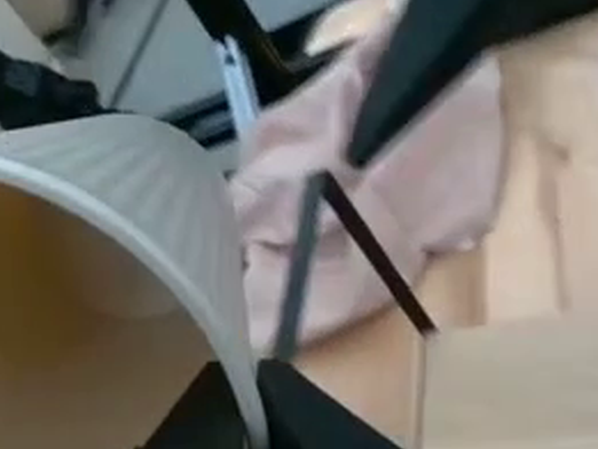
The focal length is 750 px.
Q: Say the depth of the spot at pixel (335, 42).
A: 788 mm, roughly.
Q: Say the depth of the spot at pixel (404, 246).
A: 533 mm, roughly.
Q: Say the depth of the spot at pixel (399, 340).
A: 506 mm, roughly.
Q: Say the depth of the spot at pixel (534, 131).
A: 581 mm, roughly.
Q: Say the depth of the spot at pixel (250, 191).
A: 636 mm, roughly.
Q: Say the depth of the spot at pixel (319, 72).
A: 758 mm, roughly.
